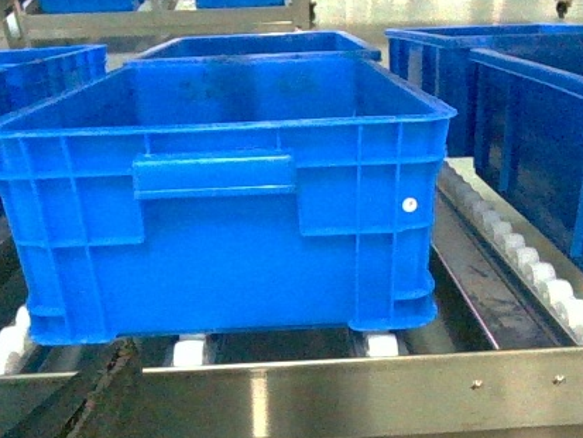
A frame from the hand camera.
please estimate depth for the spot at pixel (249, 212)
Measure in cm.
39.1 cm.
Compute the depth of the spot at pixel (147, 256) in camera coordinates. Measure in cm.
40.1 cm.
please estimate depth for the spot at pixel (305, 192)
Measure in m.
0.385 m.
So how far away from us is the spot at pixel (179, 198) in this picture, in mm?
386 mm.
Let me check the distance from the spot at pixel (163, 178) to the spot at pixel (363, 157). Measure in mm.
131 mm.
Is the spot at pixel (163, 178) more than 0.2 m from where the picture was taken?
Yes.
